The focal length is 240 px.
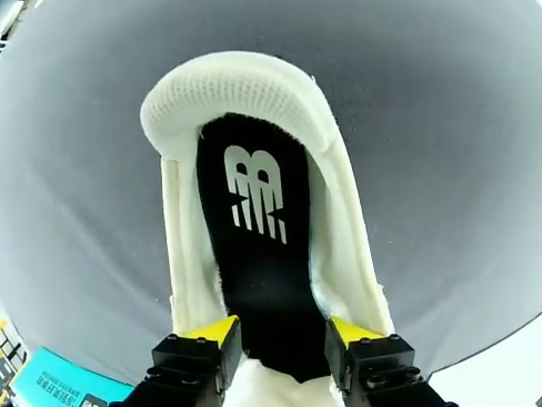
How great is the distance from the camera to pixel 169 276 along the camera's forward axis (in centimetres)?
18.8

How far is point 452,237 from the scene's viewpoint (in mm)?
165

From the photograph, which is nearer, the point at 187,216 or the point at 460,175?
the point at 187,216

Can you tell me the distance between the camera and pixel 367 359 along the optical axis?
0.213 feet

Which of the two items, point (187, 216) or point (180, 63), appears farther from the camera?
point (180, 63)

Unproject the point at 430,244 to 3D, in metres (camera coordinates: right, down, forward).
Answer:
(0.138, 0.032, 0.167)

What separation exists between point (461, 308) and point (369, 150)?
213 millimetres

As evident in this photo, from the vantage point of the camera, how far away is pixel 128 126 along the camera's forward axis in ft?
0.520

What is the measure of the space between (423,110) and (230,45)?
0.153 metres

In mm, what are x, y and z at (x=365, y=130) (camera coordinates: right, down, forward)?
(66, -53, 152)

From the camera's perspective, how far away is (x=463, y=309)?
7.12 inches

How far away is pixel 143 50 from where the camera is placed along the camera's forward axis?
0.471 feet

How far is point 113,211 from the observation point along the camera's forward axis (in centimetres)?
17.5

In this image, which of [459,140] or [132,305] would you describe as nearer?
[459,140]

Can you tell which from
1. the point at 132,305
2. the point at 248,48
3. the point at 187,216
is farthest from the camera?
the point at 132,305

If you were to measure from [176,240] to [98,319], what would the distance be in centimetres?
24.4

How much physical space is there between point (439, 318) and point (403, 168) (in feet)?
0.569

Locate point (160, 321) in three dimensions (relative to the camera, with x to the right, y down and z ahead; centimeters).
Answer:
(-11.6, 11.7, 19.9)

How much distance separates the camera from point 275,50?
143 mm

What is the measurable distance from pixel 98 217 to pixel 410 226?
0.904ft

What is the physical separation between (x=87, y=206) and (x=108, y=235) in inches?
1.47

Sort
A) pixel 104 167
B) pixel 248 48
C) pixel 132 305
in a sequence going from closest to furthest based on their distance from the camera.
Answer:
1. pixel 248 48
2. pixel 104 167
3. pixel 132 305

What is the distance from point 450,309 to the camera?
7.13 inches
